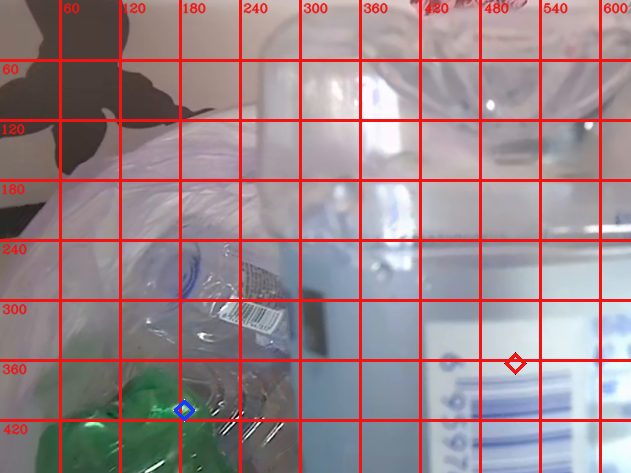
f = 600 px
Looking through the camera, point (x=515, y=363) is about 2.1 inches away.
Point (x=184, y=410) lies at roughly 10.7 inches from the camera.
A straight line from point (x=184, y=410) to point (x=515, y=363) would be 9.2 inches long.
